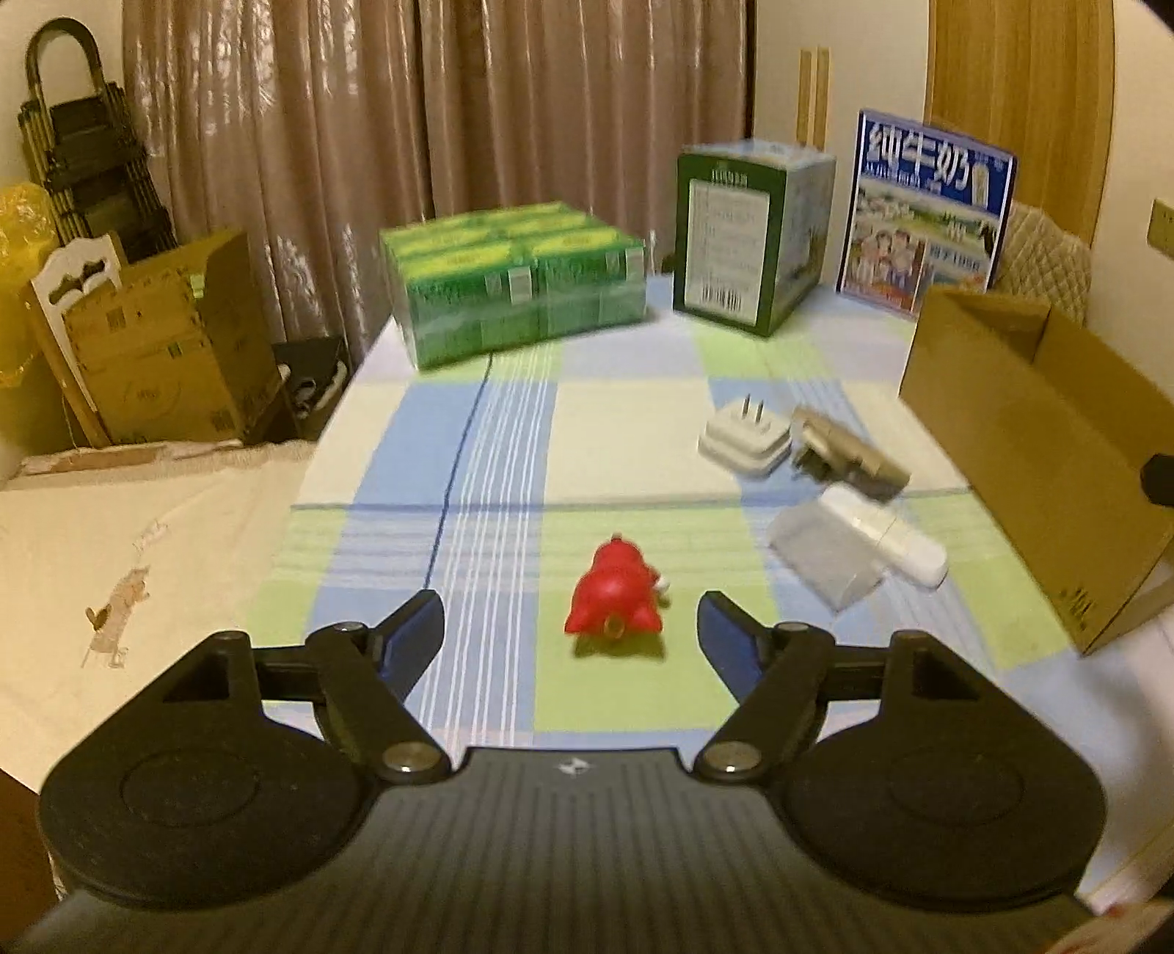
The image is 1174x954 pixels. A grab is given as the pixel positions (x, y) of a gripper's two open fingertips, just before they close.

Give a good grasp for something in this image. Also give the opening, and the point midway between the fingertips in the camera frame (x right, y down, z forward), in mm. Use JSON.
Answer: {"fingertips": [[861, 569], [908, 517]], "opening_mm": 78, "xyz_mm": [225, 53, 347]}

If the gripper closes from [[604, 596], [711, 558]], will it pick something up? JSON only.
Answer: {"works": false, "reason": "finger_hits_object"}

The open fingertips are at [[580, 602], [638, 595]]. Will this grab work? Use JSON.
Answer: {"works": false, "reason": "too_narrow"}

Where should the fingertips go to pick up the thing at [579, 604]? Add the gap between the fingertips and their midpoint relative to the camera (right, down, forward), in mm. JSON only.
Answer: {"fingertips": [[558, 600], [666, 597]], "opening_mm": 63, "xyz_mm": [23, 76, 312]}

